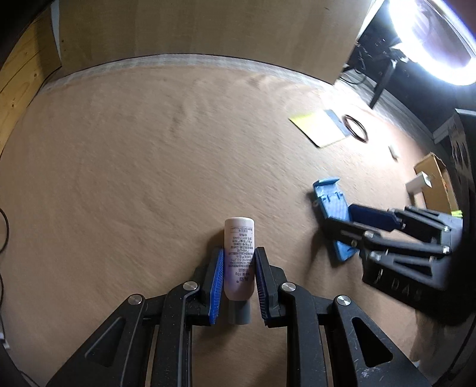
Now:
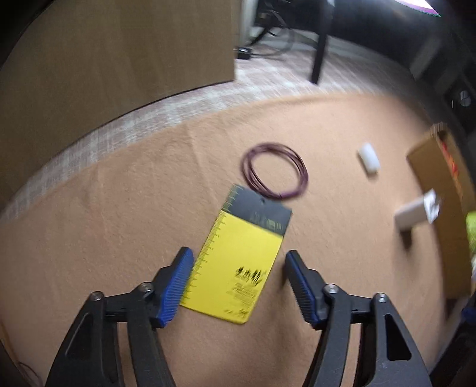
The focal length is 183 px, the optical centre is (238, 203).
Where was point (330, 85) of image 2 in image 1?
[377, 113]
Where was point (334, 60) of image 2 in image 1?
[382, 103]
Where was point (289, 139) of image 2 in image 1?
[359, 121]
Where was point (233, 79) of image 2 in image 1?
[333, 84]
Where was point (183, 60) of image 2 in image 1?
[319, 60]
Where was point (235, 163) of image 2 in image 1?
[338, 115]
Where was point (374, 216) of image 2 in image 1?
[395, 173]
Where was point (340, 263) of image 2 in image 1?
[381, 178]
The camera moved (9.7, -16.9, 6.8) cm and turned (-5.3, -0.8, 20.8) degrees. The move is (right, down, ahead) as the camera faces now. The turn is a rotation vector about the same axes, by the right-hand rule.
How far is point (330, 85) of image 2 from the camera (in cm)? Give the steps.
In image 1: (377, 113)
Lens distortion: too large to triangulate
Estimated depth: about 19.6 cm
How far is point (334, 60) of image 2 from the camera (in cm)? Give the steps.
In image 1: (382, 103)
Lens distortion: too large to triangulate
Estimated depth: about 23.5 cm
